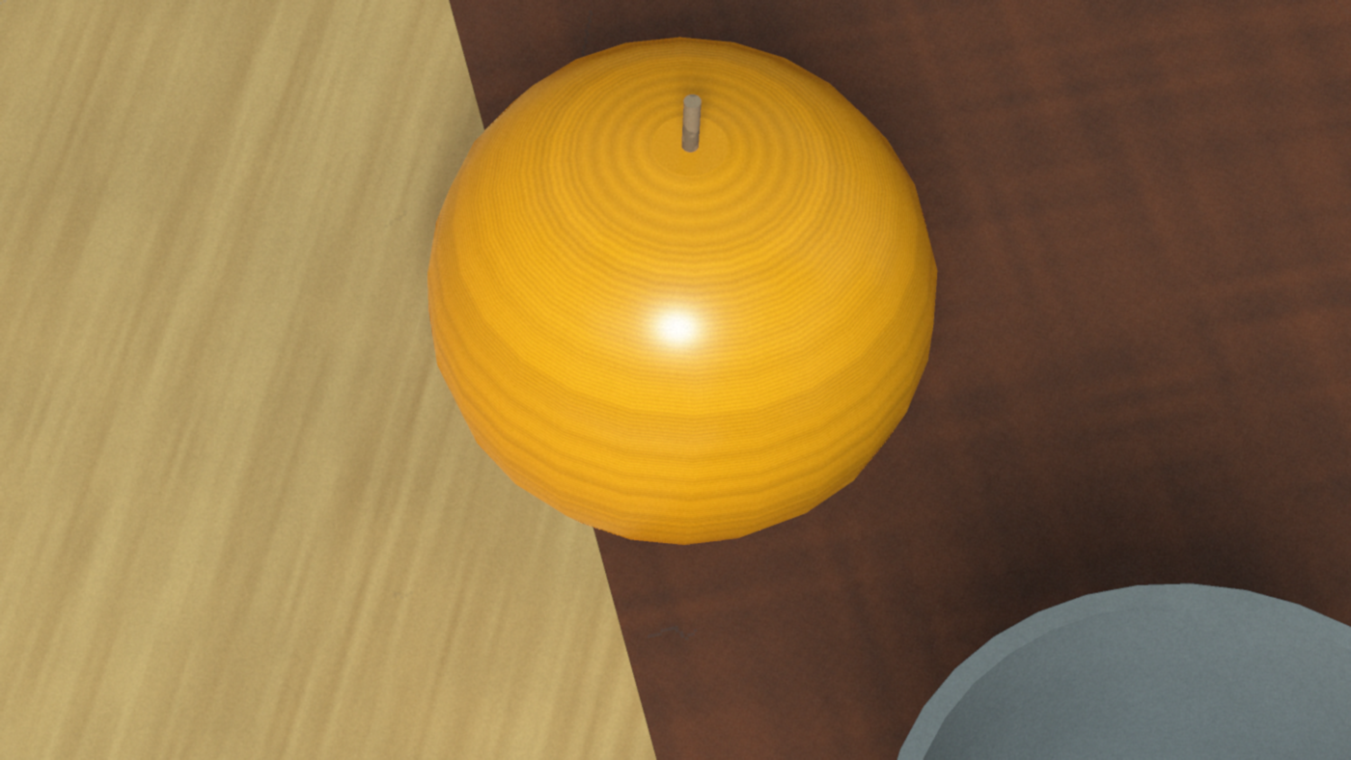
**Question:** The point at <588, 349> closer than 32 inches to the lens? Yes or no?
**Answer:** yes

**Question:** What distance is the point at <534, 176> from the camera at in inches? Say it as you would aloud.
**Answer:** twenty-two inches

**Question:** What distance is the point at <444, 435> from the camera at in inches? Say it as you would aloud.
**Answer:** twenty-four inches

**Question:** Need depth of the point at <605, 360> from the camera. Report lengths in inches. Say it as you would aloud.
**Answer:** twenty-two inches

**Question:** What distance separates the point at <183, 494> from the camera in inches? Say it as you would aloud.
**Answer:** twenty-four inches

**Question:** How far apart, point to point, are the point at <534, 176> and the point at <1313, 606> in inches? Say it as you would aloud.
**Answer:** six inches

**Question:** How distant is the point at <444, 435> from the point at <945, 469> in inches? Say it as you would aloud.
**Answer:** three inches

